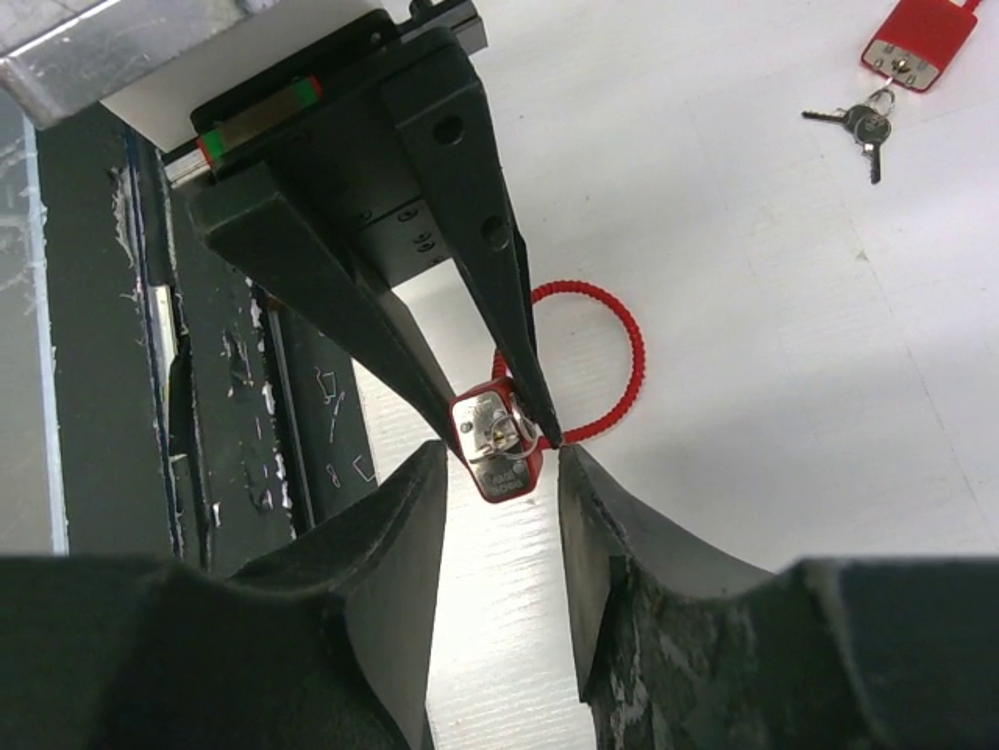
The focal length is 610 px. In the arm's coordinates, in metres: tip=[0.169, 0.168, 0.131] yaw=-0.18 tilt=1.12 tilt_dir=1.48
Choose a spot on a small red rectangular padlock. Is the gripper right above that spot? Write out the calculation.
Small red rectangular padlock: at (497, 436)
Where the gripper would land: (517, 467)
Error right in the image ~ -0.006 m
Error up in the image ~ 0.009 m
Image right, in the arm's axes = (cos(yaw), sin(yaw)) = (cos(-0.18), sin(-0.18)) = (0.984, -0.179)
Image up, in the arm's axes = (-sin(yaw), cos(yaw)) = (0.179, 0.984)
Move = error right * image right + error up * image up = -0.006 * (0.984, -0.179) + 0.009 * (0.179, 0.984) = (-0.004, 0.010) m
New position = tip + move = (0.169, 0.168) + (-0.004, 0.010) = (0.165, 0.178) m
Distance to move = sqrt((-0.004)**2 + 0.010**2) = 0.011 m
Lined up (within 0.02 m)? 0.011 < 0.02, so yes
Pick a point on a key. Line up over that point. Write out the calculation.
Key: at (871, 132)
Where the gripper would land: (517, 467)
Error right in the image ~ 0.146 m
Error up in the image ~ 0.158 m
Image right, in the arm's axes = (cos(yaw), sin(yaw)) = (cos(-0.18), sin(-0.18)) = (0.984, -0.179)
Image up, in the arm's axes = (-sin(yaw), cos(yaw)) = (0.179, 0.984)
Move = error right * image right + error up * image up = 0.146 * (0.984, -0.179) + 0.158 * (0.179, 0.984) = (0.172, 0.129) m
New position = tip + move = (0.169, 0.168) + (0.172, 0.129) = (0.341, 0.297) m
Distance to move = sqrt(0.172**2 + 0.129**2) = 0.215 m
Lined up to begin with (within 0.02 m)? 0.215 >= 0.02, so no
